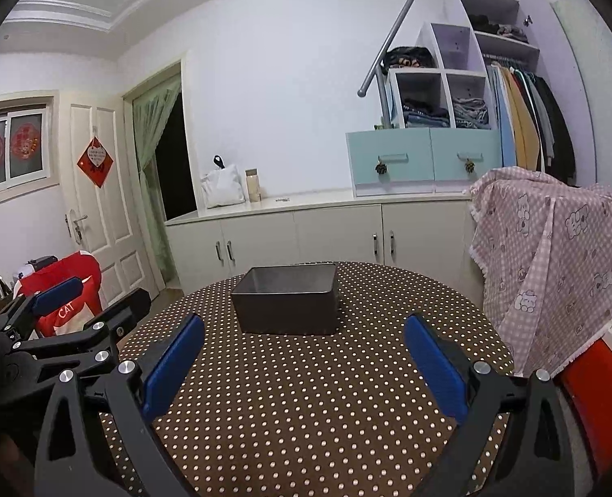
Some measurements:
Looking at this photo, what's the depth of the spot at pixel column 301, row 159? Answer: It's 4.7 ft away.
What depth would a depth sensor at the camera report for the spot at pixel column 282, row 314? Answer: Somewhere near 1.1 ft.
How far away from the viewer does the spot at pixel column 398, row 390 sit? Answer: It's about 0.7 ft away.
